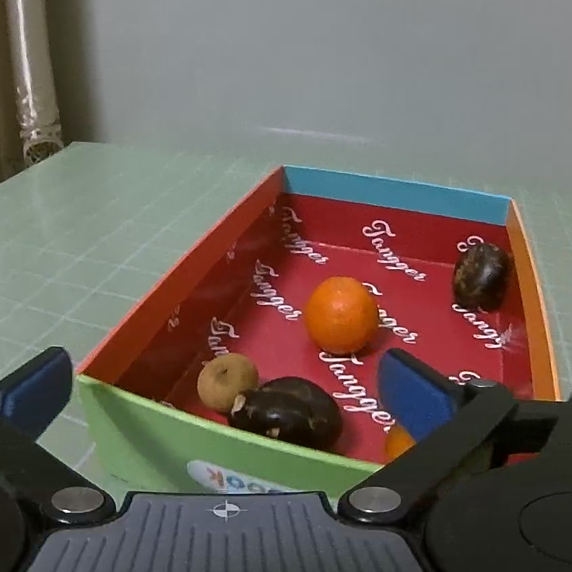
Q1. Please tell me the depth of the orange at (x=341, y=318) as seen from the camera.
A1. ~24.3 cm

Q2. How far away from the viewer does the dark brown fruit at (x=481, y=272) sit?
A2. ~27.0 cm

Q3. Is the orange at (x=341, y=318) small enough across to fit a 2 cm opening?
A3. nope

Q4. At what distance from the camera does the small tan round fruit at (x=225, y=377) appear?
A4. ~21.0 cm

